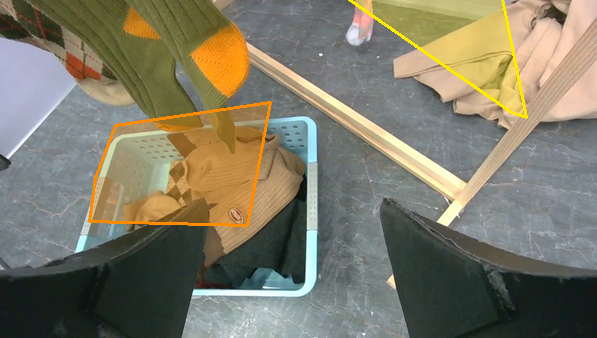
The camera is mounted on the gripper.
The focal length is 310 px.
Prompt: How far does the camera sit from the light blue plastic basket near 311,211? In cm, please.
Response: Approximately 32.7 cm

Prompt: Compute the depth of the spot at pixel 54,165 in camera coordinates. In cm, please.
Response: Approximately 55.3 cm

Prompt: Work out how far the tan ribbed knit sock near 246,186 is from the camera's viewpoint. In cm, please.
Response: Approximately 39.9 cm

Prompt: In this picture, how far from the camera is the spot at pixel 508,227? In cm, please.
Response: Approximately 35.8 cm

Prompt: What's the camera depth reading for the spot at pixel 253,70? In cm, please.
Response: Approximately 55.0 cm

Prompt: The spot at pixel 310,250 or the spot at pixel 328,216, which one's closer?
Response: The spot at pixel 310,250

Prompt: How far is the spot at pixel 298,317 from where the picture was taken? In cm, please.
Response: Approximately 36.4 cm

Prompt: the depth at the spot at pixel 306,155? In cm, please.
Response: Approximately 44.5 cm

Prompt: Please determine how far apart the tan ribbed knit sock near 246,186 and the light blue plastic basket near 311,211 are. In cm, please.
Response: Approximately 11.1 cm

